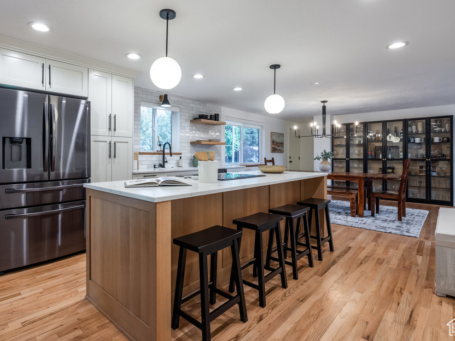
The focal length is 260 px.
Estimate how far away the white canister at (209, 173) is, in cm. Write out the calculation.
Endpoints: (207, 160), (207, 183)
Real size ≈ 17.8 cm
Size in pixels = 183 − 160 = 23 px
Distance from the camera = focal length × real size ÷ size in pixels = 260 × 17.8 ÷ 23 = 201.2 cm
